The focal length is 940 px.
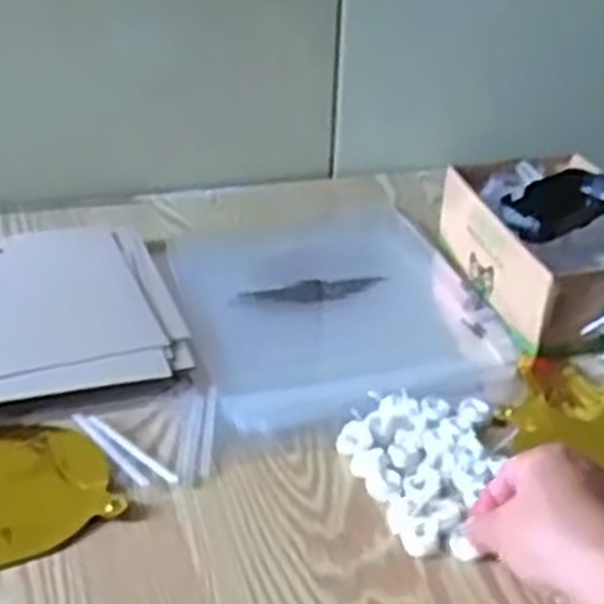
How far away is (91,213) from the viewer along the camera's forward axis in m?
0.829

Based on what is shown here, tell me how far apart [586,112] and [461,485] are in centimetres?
69.8

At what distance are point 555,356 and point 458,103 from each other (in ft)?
1.788

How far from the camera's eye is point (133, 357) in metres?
0.634

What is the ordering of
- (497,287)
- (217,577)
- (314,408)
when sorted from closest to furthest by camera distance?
(217,577) < (314,408) < (497,287)

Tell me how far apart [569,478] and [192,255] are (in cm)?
41.4

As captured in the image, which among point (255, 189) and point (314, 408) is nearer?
point (314, 408)

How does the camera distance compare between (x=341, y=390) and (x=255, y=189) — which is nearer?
(x=341, y=390)

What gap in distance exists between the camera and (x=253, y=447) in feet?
1.904

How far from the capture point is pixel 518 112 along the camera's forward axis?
3.682 ft

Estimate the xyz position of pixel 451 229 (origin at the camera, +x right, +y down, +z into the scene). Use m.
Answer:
(0.124, -0.060, 0.779)

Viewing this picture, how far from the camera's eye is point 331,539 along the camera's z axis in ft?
1.693

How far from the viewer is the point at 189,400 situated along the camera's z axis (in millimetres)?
610

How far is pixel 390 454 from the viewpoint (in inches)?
22.26

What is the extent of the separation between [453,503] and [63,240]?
0.385m

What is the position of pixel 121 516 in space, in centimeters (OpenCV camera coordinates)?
(-10.1, 12.0, 52.6)

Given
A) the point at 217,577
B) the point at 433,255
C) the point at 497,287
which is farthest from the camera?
the point at 433,255

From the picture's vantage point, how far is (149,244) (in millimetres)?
771

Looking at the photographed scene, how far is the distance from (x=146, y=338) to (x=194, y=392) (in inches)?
2.27

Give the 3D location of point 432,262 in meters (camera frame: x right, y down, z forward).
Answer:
(0.107, -0.032, 0.773)

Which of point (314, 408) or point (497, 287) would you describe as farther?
point (497, 287)

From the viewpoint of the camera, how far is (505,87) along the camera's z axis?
111.3cm

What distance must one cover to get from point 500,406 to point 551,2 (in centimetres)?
60.6
